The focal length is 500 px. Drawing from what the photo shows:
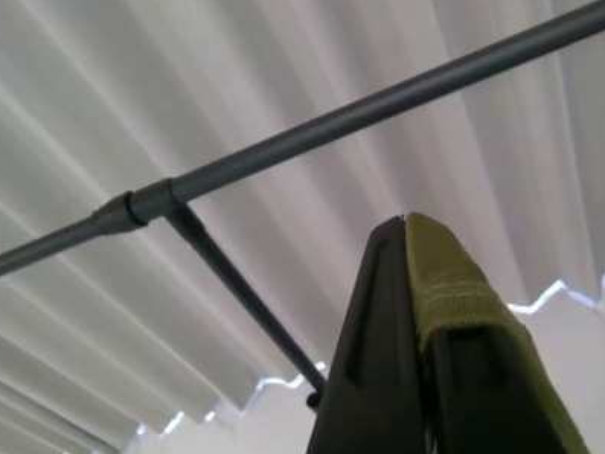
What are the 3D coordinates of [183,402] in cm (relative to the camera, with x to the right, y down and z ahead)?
(-40.3, 61.3, 175.1)

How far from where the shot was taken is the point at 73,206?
1.301 meters

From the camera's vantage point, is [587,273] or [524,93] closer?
[524,93]

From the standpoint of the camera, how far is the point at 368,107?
39.3 cm

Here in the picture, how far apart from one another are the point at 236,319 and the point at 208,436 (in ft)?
1.653

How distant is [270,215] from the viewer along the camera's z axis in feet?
4.296

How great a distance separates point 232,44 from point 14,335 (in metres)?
1.129

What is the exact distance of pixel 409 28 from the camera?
3.241 feet

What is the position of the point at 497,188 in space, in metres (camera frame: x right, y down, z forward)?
(0.497, -0.099, 1.204)

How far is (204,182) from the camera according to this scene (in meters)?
0.489

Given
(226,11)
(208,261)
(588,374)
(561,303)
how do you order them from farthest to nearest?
(561,303), (588,374), (226,11), (208,261)

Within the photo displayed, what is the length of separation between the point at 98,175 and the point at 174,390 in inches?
33.05

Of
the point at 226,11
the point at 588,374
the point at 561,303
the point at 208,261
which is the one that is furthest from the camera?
the point at 561,303

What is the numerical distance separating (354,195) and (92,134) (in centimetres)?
61.3

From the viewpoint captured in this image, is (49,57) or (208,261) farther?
(49,57)

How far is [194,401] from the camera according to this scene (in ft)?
5.795

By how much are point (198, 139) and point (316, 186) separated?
0.958 feet

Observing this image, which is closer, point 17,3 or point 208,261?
point 208,261

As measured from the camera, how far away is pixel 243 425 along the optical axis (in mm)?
1699

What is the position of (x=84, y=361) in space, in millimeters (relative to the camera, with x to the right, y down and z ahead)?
(-684, 433, 1651)

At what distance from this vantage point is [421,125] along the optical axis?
112.8 centimetres

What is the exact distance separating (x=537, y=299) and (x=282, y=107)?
972 millimetres

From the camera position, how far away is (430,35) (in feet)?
3.244
